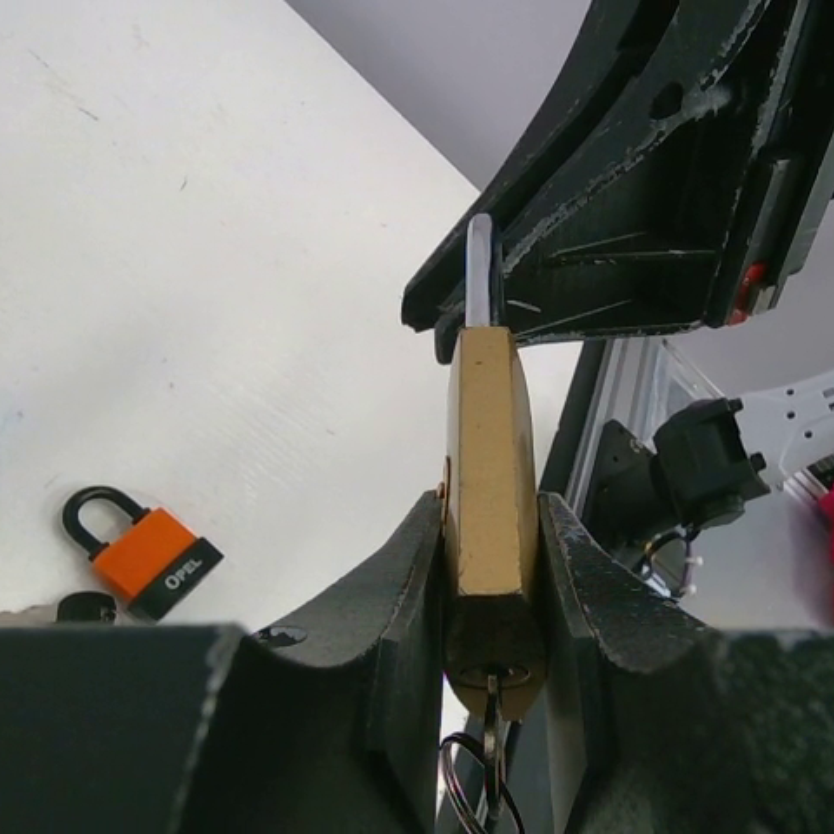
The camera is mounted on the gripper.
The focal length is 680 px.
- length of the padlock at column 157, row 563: 2.8 inches.
